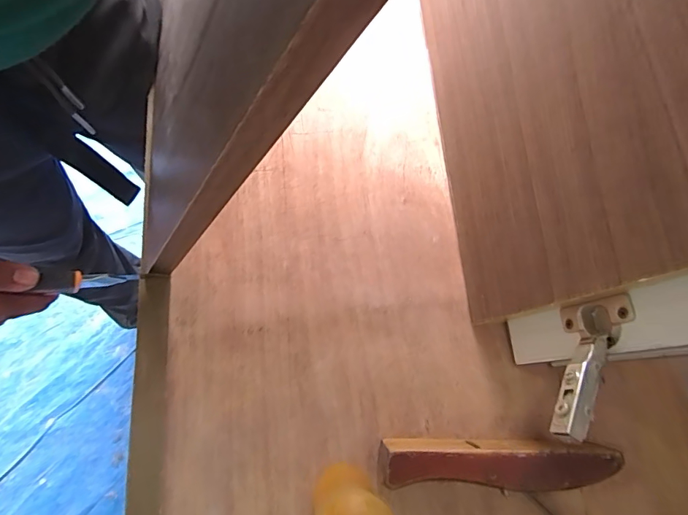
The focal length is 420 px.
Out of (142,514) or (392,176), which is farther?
(392,176)

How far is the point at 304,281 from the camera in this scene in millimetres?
423

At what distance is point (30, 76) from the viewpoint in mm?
367

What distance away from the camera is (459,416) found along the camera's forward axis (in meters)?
0.393

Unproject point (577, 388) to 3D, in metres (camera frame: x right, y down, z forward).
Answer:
(0.160, 0.090, 0.291)

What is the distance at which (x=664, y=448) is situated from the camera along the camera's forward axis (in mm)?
402

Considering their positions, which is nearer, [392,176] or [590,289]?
[590,289]

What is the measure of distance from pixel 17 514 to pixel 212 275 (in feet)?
2.837

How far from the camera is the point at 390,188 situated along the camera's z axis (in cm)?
45.8

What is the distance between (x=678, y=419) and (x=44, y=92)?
668 mm

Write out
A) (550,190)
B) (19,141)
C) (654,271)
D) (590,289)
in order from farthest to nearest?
(19,141) > (550,190) > (590,289) > (654,271)

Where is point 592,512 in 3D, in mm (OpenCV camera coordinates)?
(220, 226, 376)

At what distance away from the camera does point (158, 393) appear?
37.8cm

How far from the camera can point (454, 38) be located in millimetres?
462

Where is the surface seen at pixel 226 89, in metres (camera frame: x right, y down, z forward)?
(-0.063, -0.090, 0.227)

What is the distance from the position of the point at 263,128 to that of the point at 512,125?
0.855 ft

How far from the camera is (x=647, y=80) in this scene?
0.852 ft

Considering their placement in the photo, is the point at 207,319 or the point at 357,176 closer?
the point at 207,319

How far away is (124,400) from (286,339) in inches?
28.91

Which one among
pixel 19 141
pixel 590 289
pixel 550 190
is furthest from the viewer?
pixel 19 141

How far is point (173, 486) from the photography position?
0.359 meters

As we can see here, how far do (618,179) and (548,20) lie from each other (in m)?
0.152

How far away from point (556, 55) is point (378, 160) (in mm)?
196
